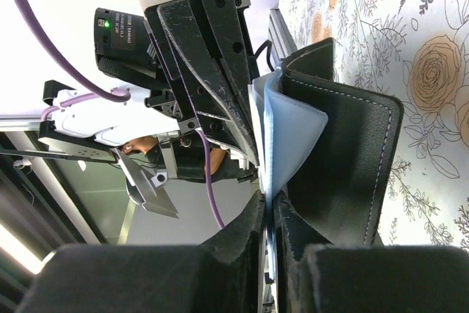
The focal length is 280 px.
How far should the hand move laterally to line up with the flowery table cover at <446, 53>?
88 mm right

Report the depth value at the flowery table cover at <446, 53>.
139 mm

